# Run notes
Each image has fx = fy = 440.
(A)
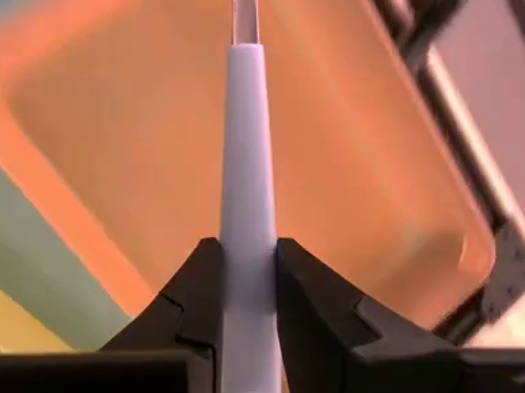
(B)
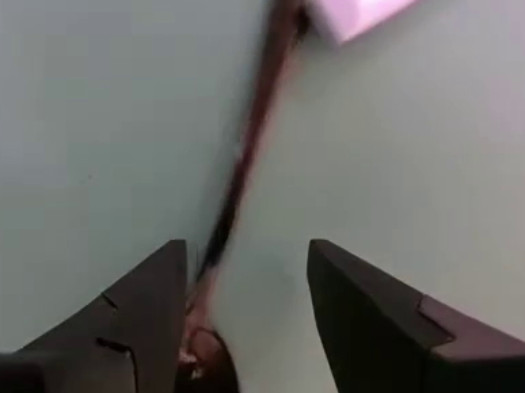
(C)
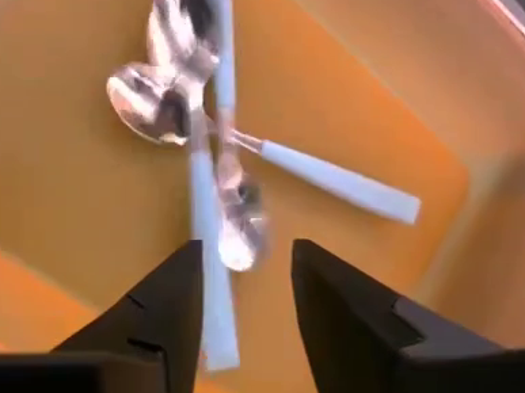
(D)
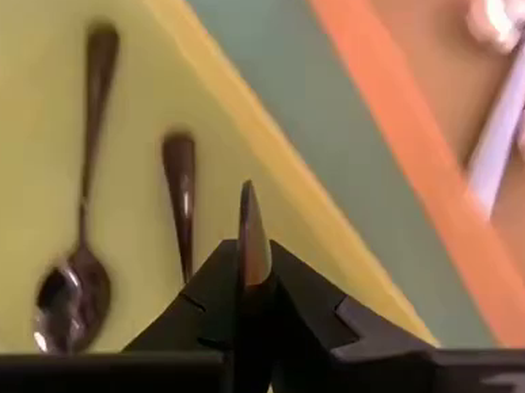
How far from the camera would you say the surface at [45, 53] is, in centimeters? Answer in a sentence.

The surface at [45, 53] has a depth from the camera of 21.9 cm.

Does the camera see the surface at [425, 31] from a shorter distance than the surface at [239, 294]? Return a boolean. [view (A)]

False

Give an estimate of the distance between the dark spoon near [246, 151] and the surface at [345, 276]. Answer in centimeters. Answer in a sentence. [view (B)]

Between the dark spoon near [246, 151] and the surface at [345, 276], the distance is 4.0 cm.

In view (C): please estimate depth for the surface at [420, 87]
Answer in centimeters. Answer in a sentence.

Relative to the camera, the surface at [420, 87] sits at a depth of 22.1 cm.

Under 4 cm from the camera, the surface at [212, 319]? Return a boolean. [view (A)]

False

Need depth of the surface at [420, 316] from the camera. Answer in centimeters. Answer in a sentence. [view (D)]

The z-distance from the camera to the surface at [420, 316] is 23.1 cm.

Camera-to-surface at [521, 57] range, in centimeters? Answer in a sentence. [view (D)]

Seen from the camera, the surface at [521, 57] lies at a depth of 22.5 cm.

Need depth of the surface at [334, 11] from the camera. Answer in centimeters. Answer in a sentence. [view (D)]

The range from the camera to the surface at [334, 11] is 22.4 cm.

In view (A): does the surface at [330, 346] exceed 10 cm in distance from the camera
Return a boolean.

False

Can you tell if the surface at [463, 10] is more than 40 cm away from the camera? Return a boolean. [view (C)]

False

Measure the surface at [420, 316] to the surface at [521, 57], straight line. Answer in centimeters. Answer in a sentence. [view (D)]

The surface at [420, 316] and the surface at [521, 57] sit about 13.6 cm from each other.

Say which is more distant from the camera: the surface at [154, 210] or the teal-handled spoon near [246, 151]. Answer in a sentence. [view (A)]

Of the surface at [154, 210] and the teal-handled spoon near [246, 151], the more remote from the camera is the surface at [154, 210].

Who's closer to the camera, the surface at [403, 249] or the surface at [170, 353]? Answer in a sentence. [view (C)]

Between the surface at [403, 249] and the surface at [170, 353], the one more in the foreground is the surface at [170, 353].

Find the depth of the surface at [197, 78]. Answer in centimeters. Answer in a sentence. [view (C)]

The surface at [197, 78] appears at a camera distance of 18.5 cm.

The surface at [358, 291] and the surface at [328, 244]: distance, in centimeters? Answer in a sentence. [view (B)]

The distance of the surface at [358, 291] from the surface at [328, 244] is about 2.4 cm.

